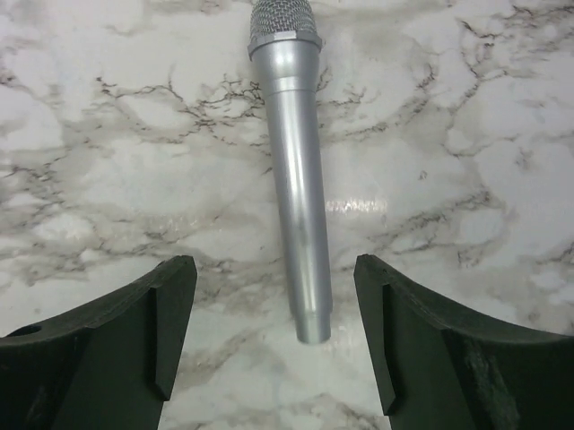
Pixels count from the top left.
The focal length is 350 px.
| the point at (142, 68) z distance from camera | 26.0 cm |
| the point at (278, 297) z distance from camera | 26.8 cm |
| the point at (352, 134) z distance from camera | 26.3 cm |
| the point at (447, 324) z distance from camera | 7.4 cm |
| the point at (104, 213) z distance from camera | 26.4 cm |
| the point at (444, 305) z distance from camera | 8.8 cm |
